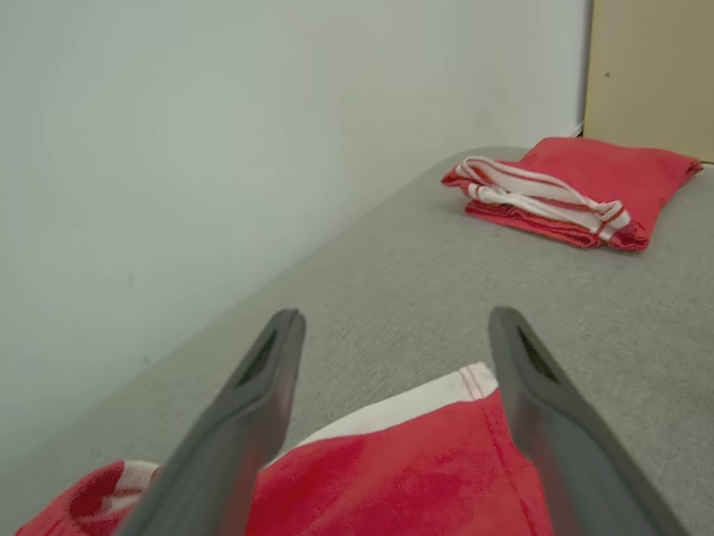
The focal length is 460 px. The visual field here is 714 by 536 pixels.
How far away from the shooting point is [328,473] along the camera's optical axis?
0.713 feet

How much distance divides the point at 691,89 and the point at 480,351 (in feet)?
3.692

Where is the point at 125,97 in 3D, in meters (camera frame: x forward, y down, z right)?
(0.460, -0.165, -0.223)

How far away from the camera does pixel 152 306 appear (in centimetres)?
52.4

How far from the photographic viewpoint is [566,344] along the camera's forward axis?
0.279 meters

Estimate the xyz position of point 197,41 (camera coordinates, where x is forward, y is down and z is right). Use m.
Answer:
(0.498, -0.237, -0.167)

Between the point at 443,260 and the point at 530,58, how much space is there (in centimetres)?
85.5

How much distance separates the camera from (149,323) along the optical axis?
526mm

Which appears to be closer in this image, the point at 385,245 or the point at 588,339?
the point at 588,339

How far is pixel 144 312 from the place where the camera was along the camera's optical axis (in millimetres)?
519

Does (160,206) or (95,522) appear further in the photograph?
(160,206)

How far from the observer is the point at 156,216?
506 mm

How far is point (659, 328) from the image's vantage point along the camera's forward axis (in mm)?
280

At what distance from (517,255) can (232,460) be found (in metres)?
0.340

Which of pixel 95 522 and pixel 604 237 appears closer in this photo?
pixel 95 522

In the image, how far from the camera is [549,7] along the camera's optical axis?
103.2cm

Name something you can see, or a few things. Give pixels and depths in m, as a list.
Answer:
- white wall [109, 114]: 0.454 m
- red-and-white garment [392, 480]: 0.208 m

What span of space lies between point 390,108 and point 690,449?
632mm
